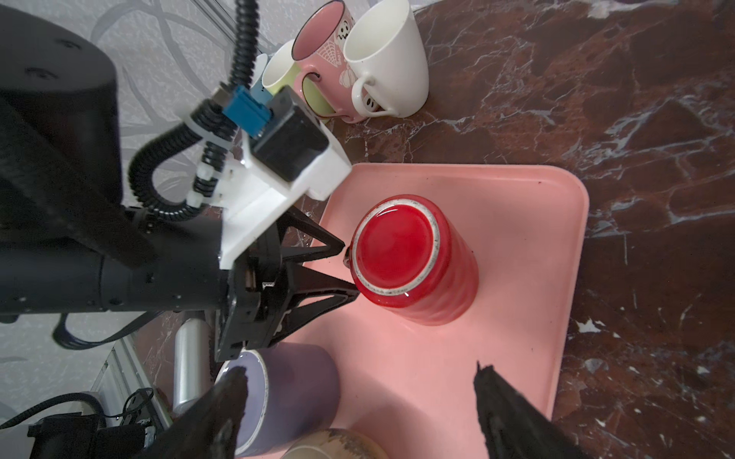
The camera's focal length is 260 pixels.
[request] Can you work out the 3D position of the red mug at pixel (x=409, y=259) relative to the camera? Please use x right, y up, z backward and give the numbers in centimeters.
[reply] (3.6, -1.8, -17.8)
